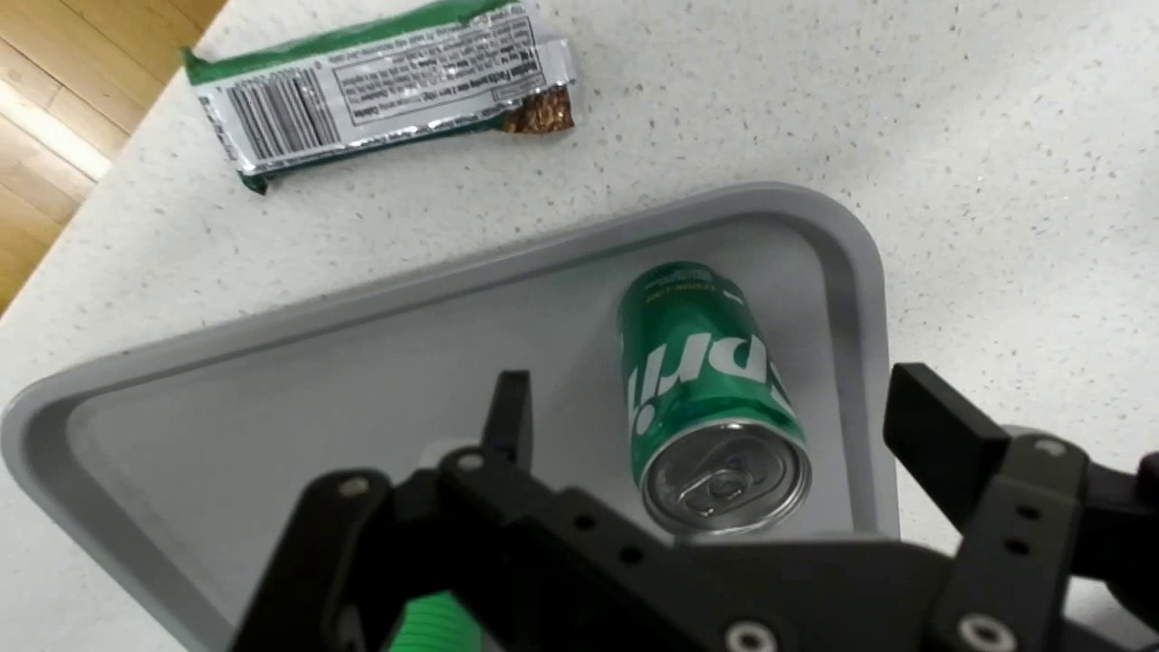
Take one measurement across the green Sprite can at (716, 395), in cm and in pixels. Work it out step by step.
True size ≈ 5.3 cm
Edge pixels: (626, 403), (784, 390)
Size in the image = sqrt((784 - 626)^2 + (403 - 390)^2) = 159 px
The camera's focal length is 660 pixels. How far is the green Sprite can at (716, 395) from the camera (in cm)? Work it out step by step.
Depth = focal length * true size / size in the image = 660 * 5.3 / 159 = 22.0 cm
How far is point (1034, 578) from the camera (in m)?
0.08
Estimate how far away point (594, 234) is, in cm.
26.2
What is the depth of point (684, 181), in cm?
26.8
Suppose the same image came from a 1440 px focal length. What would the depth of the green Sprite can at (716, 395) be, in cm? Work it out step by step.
Depth = focal length * true size / size in the image = 1440 * 5.3 / 159 = 48.0 cm
